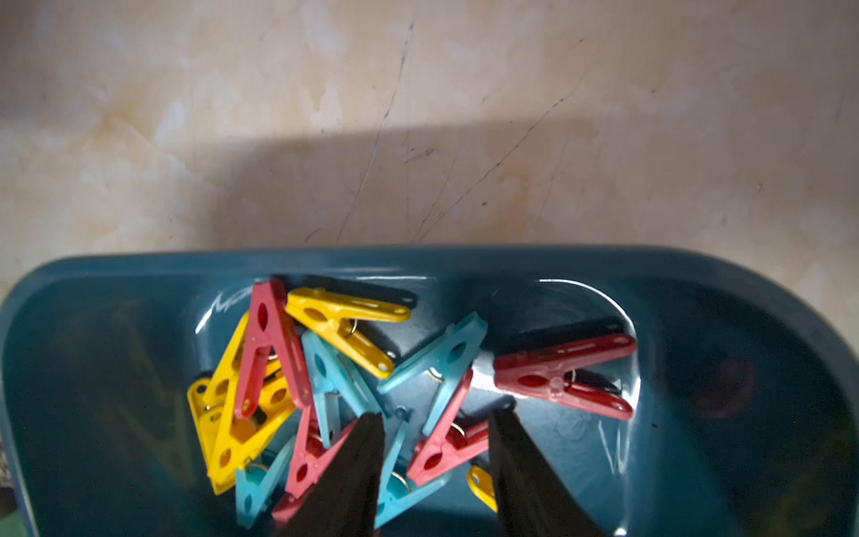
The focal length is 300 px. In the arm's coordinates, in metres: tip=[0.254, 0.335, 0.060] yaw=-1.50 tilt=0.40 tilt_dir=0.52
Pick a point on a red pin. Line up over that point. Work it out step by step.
Red pin: at (446, 446)
Spot straight below the gripper: (448, 380)
Gap right in the picture ≈ 0.000 m
Gap up in the picture ≈ -0.029 m
Picture right, in the arm's axes = (cos(yaw), sin(yaw)) = (cos(-1.50), sin(-1.50)) = (0.071, -0.997)
Picture up, in the arm's axes = (-sin(yaw), cos(yaw)) = (0.997, 0.071)
Move = gap right * picture right + gap up * picture up = 0.000 * (0.071, -0.997) + (-0.029) * (0.997, 0.071) = (-0.029, -0.002) m
Goal = tip + move = (0.254, 0.335) + (-0.029, -0.002) = (0.225, 0.333) m
Length of the move = sqrt((-0.029)^2 + (-0.002)^2) = 0.029 m
Lined up before the move (within 0.02 m)? 0.029 >= 0.02, so no
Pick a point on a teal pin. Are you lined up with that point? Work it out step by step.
Teal pin: at (401, 508)
Spot straight below the gripper: (448, 380)
Gap right in the picture ≈ -0.021 m
Gap up in the picture ≈ -0.063 m
Picture right, in the arm's axes = (cos(yaw), sin(yaw)) = (cos(-1.50), sin(-1.50)) = (0.071, -0.997)
Picture up, in the arm's axes = (-sin(yaw), cos(yaw)) = (0.997, 0.071)
Move = gap right * picture right + gap up * picture up = -0.021 * (0.071, -0.997) + (-0.063) * (0.997, 0.071) = (-0.064, 0.016) m
Goal = tip + move = (0.254, 0.335) + (-0.064, 0.016) = (0.190, 0.351) m
Length of the move = sqrt((-0.064)^2 + 0.016^2) = 0.066 m
Lined up (within 0.02 m)? 0.066 >= 0.02, so no
